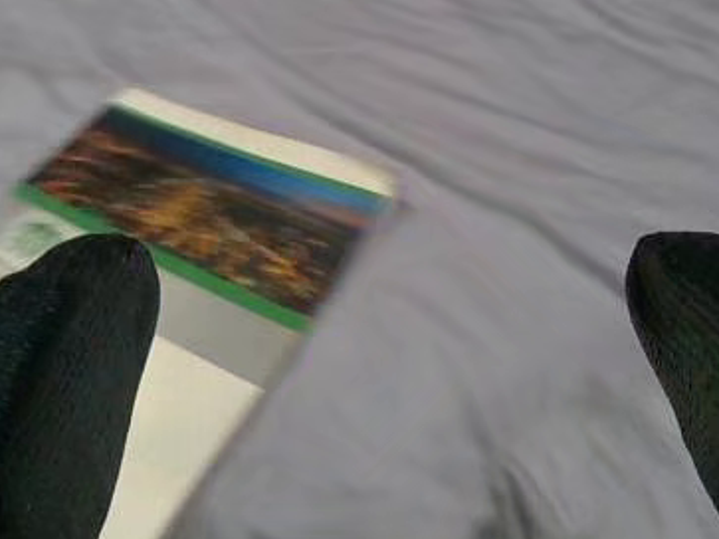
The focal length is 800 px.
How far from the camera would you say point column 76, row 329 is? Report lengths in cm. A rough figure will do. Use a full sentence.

Along the camera's viewing axis, point column 76, row 329 is 7 cm out.

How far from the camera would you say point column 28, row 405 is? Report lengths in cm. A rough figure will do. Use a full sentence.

Along the camera's viewing axis, point column 28, row 405 is 6 cm out.

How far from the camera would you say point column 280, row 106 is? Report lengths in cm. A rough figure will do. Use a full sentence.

Along the camera's viewing axis, point column 280, row 106 is 49 cm out.

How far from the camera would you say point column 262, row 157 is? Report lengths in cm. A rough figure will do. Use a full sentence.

Along the camera's viewing axis, point column 262, row 157 is 45 cm out.

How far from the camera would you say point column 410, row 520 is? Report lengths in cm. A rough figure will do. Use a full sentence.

Along the camera's viewing axis, point column 410, row 520 is 34 cm out.

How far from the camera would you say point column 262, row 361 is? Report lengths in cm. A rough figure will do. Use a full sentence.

Along the camera's viewing axis, point column 262, row 361 is 37 cm out.

